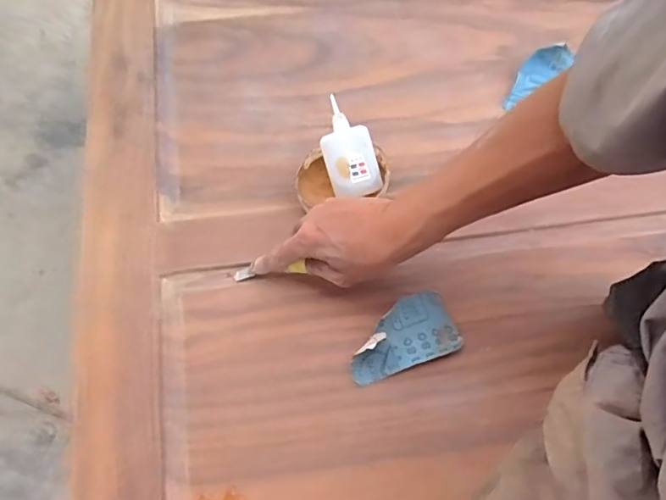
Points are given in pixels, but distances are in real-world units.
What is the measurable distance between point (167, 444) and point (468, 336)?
30.4 centimetres

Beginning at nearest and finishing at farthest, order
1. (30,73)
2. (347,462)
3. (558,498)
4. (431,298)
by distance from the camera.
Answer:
(558,498) → (347,462) → (431,298) → (30,73)

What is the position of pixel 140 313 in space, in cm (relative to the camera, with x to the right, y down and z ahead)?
(-19.4, 6.5, 53.7)

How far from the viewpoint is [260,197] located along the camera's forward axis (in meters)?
0.594

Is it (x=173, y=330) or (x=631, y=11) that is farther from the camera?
(x=173, y=330)

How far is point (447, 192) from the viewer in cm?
42.2

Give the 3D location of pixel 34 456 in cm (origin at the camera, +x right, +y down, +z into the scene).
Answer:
(-48.7, 33.7, 86.8)

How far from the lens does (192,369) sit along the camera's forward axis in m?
0.512

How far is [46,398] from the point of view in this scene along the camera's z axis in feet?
2.995

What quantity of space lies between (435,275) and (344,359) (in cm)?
13.1

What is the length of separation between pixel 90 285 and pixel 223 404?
190 mm

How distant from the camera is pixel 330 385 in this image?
0.506m

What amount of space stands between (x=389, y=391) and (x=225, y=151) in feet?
1.066

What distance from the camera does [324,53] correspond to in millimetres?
684

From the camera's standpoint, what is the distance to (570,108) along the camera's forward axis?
325mm

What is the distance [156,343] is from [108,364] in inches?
2.02

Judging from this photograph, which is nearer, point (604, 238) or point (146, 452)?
point (146, 452)

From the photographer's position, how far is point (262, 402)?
500 millimetres

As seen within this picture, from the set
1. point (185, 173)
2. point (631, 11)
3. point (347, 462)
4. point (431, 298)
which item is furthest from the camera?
point (185, 173)

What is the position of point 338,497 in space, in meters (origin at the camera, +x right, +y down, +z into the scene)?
(0.005, 0.220, 0.473)

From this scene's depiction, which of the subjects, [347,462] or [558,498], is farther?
[347,462]

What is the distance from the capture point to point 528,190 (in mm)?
400

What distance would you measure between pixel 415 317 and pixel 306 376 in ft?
0.404
